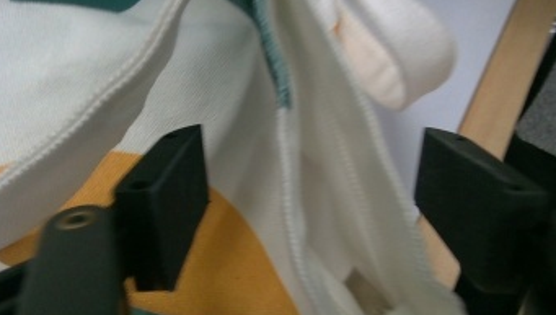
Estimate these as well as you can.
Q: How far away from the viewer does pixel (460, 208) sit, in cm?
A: 8.8 centimeters.
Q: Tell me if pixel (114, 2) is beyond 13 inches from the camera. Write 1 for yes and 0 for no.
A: 0
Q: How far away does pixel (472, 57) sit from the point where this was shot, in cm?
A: 20.8 centimeters.
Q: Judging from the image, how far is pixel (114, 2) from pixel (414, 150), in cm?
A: 17.1 centimeters.
